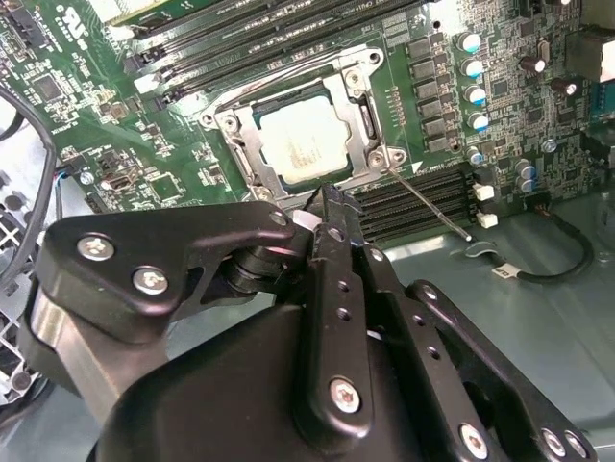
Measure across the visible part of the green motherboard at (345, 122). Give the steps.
Real size ≈ 30.7 cm
Endpoints: (46, 122), (603, 122)
Size in pixels = 603 - 46 = 557 px
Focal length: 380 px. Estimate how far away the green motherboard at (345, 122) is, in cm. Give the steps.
Depth = focal length × real size / size in pixels = 380 × 30.7 / 557 = 20.9 cm
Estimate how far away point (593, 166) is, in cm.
21.8
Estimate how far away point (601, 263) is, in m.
0.190
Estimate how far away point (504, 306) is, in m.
0.196
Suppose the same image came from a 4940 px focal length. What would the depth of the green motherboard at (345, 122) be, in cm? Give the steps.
Depth = focal length × real size / size in pixels = 4940 × 30.7 / 557 = 272.3 cm
